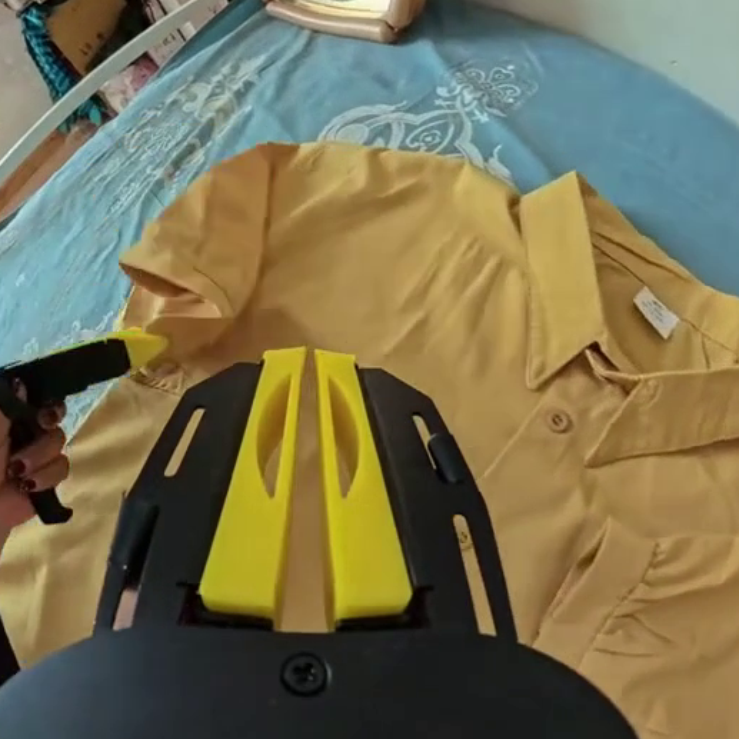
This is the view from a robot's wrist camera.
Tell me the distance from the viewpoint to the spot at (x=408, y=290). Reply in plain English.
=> The spot at (x=408, y=290) lies at roughly 0.407 meters from the camera.
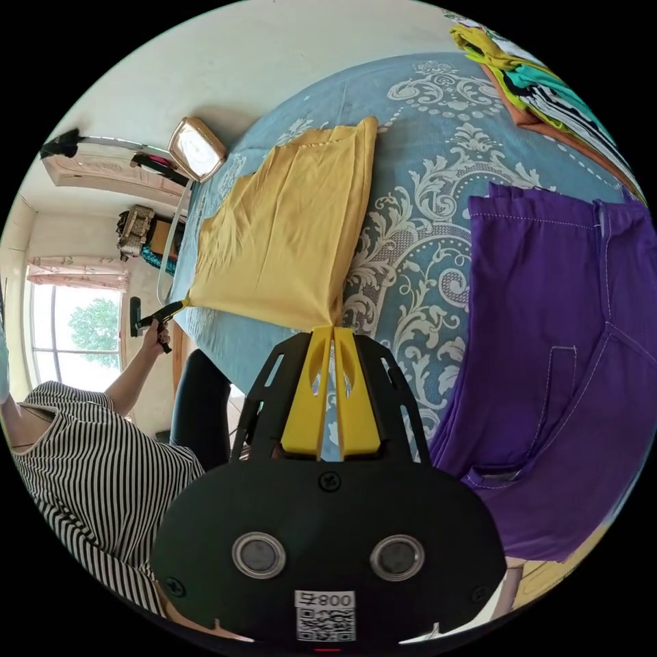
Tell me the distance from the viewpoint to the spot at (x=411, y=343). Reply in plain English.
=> The spot at (x=411, y=343) lies at roughly 0.228 meters from the camera.
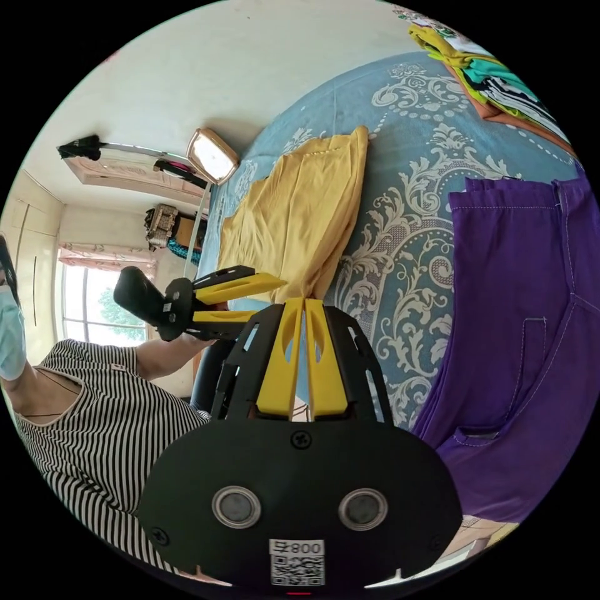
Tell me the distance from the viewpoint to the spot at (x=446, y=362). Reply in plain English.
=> The spot at (x=446, y=362) lies at roughly 0.168 meters from the camera.
